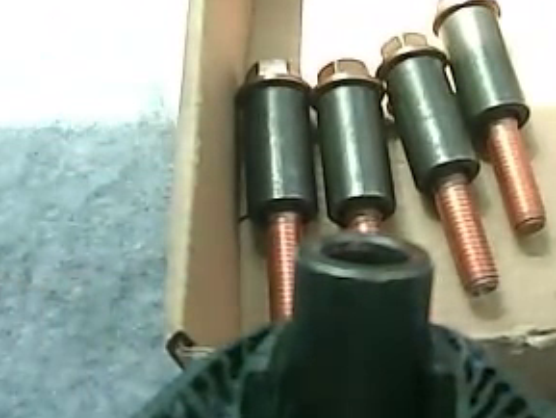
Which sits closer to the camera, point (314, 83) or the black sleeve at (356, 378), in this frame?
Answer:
Closer: the black sleeve at (356, 378)
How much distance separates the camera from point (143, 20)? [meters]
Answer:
0.271 m, roughly.
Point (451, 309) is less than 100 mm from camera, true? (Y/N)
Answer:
N
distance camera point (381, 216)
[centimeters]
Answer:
It's roughly 22.1 cm from the lens.
